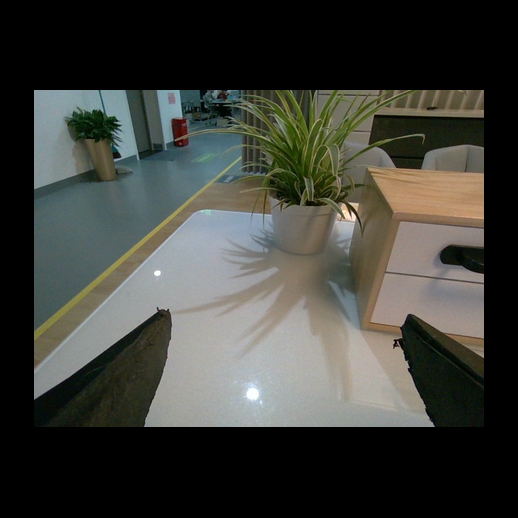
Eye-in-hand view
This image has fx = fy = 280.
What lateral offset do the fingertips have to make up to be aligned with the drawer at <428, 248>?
21.7 centimetres to the right
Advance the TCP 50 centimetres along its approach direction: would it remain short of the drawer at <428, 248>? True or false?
False
